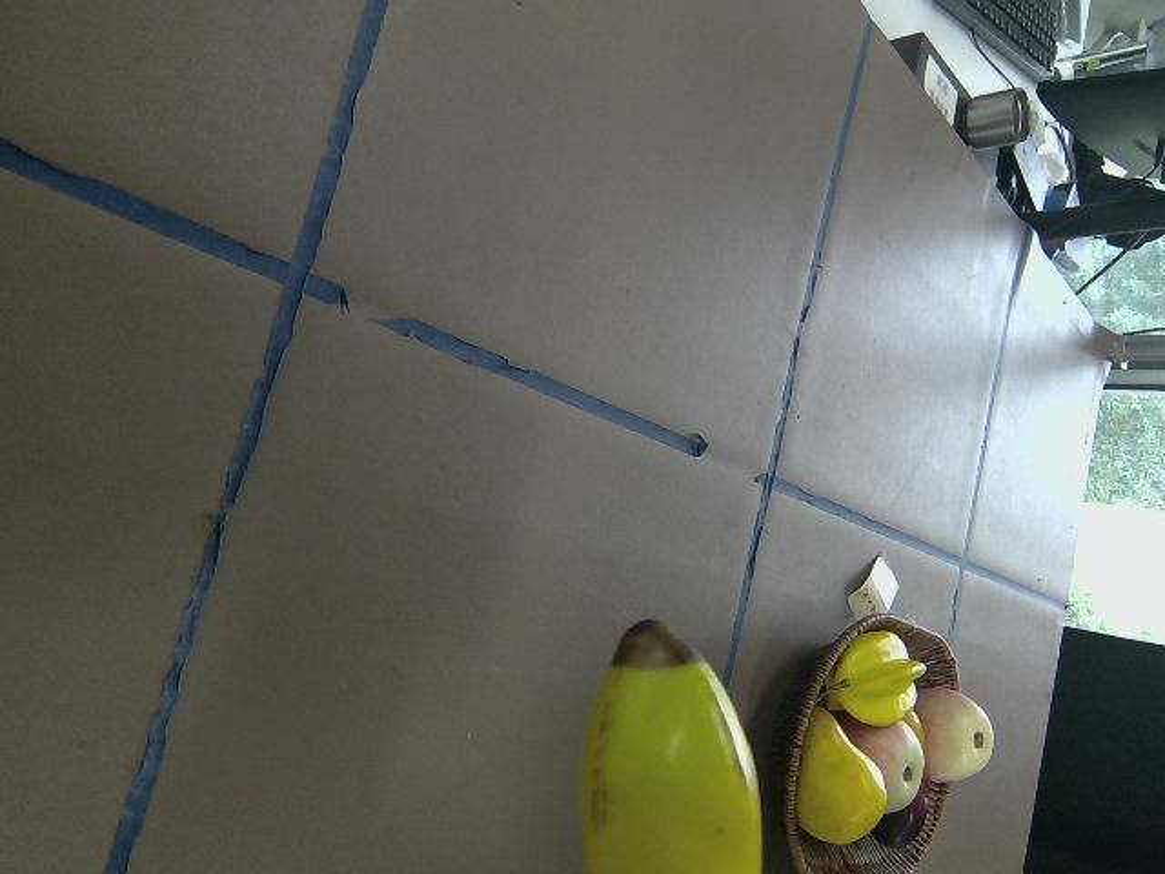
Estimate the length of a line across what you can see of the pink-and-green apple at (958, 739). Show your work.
True size ≈ 7.7 cm
Edges: (948, 689), (966, 778)
Size in the image = √((966 − 948)² + (778 − 689)²) = 91 px
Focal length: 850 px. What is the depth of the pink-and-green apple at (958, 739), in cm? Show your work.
Distance = focal length × true size ÷ size in the image = 850 × 7.7 ÷ 91 = 71.9 cm
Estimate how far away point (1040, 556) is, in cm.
110.7
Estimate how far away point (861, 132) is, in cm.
70.6
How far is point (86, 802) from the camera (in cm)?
32.6
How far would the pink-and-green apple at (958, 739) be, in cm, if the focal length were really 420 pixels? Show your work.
Distance = focal length × true size ÷ size in the image = 420 × 7.7 ÷ 91 = 35.5 cm
